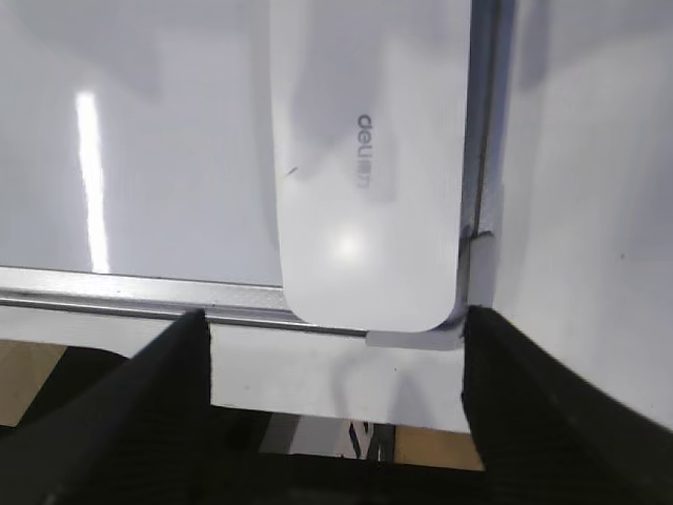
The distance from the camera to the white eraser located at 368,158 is 0.165 meters.
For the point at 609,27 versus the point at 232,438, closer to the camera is the point at 609,27.
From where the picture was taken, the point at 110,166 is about 0.218 meters away.
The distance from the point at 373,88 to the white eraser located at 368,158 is 0.021 meters.
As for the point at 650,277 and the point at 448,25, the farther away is the point at 650,277.
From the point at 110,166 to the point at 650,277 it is 0.223 meters.
